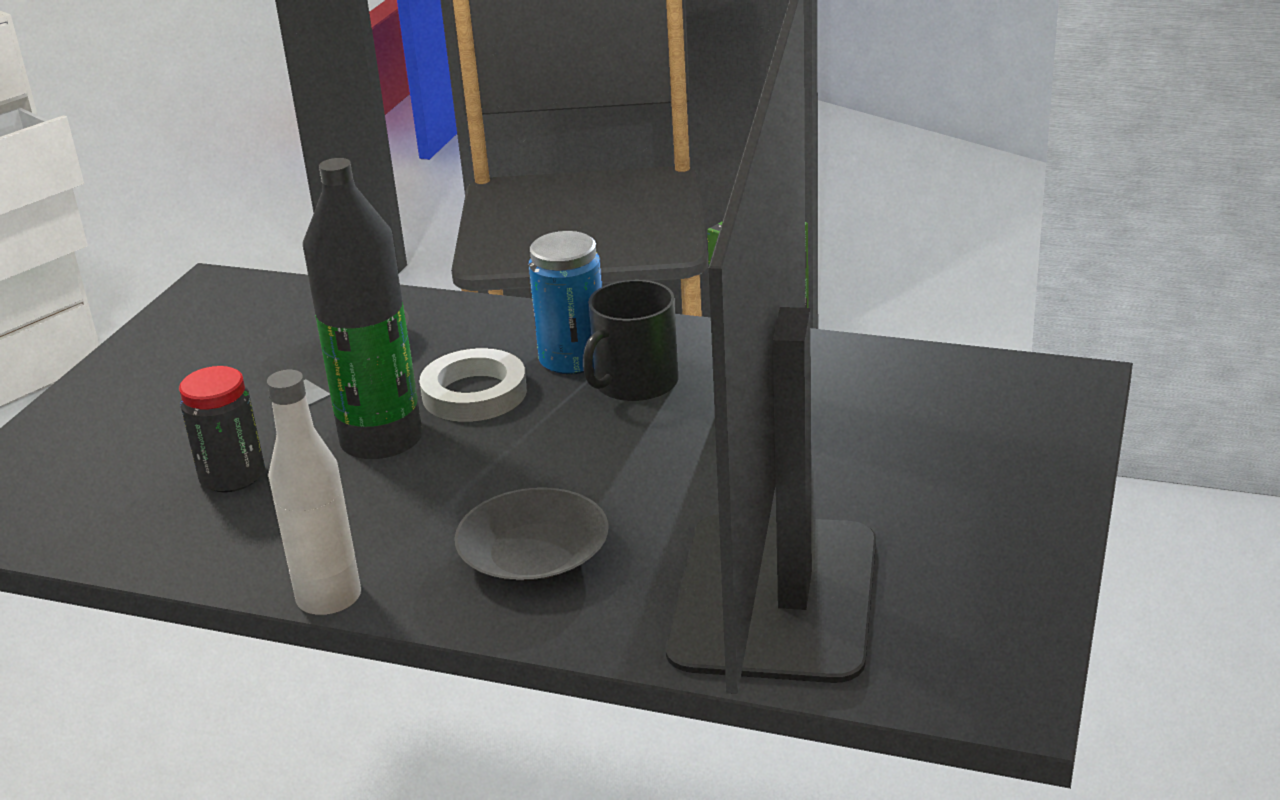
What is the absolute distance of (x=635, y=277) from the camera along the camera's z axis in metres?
2.75

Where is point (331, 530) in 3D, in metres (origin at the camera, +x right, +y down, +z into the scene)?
(-0.272, 0.115, 1.431)

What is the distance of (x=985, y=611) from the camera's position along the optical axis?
141.9 centimetres

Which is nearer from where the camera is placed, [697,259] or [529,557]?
[529,557]

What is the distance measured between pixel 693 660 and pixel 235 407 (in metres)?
0.54

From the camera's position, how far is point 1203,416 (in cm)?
281.3

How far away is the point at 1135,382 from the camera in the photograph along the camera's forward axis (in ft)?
9.26

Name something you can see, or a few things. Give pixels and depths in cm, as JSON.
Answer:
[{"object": "monitor", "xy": [769, 435], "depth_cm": 130.3}, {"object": "jar", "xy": [563, 297], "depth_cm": 175.1}]

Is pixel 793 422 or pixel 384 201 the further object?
pixel 384 201

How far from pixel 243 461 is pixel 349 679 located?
40.48 inches

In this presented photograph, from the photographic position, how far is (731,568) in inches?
43.15

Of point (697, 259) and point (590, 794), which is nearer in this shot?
point (590, 794)

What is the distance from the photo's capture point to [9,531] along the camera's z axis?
161.2cm

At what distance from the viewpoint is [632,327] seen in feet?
5.59

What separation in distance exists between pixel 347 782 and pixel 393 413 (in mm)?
926

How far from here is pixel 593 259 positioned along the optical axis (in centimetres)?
175.9

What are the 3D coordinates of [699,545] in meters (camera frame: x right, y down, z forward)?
(0.055, 0.135, 1.508)

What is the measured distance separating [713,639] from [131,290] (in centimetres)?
275.9
